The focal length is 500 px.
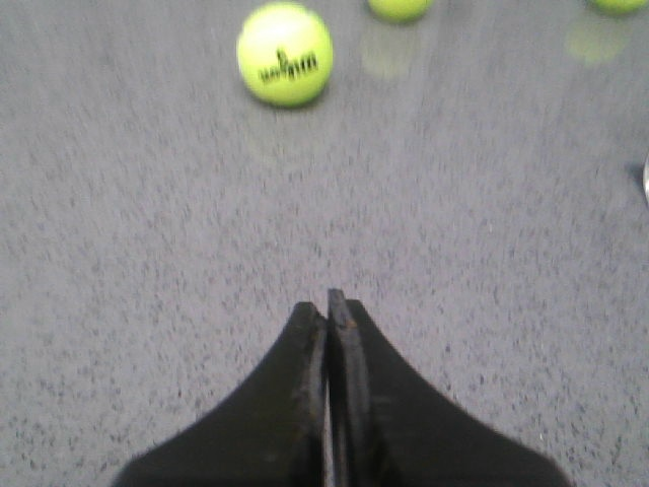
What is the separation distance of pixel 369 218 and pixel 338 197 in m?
0.025

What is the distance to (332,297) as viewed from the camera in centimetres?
12.5

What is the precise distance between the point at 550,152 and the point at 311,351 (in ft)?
1.009

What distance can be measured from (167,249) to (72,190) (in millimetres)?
78

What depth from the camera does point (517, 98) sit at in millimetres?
395

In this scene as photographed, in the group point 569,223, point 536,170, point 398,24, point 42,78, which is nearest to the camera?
point 569,223

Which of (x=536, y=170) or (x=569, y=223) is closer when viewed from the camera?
(x=569, y=223)

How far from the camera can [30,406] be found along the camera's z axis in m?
0.211

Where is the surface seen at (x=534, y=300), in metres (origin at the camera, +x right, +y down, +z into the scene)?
(0.110, 0.042, 0.263)

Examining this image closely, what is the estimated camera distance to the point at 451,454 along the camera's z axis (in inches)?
2.42

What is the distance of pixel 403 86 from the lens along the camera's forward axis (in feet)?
1.314

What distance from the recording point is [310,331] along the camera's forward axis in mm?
104

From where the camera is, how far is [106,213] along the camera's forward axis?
0.944ft

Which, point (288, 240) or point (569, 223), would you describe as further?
point (569, 223)

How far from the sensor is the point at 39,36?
42.1cm

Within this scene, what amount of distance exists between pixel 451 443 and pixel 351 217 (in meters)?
0.234

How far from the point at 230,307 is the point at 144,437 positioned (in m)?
0.068

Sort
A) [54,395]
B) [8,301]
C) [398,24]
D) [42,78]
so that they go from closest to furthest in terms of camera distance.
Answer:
1. [54,395]
2. [8,301]
3. [42,78]
4. [398,24]

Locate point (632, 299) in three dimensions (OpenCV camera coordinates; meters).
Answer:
(0.163, 0.042, 0.267)

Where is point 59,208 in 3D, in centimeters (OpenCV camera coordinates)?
(-15.3, -0.7, 28.8)

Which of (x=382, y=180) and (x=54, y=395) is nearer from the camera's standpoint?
(x=54, y=395)

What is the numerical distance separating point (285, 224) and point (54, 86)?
21.9 centimetres

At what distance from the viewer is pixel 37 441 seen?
7.95 inches
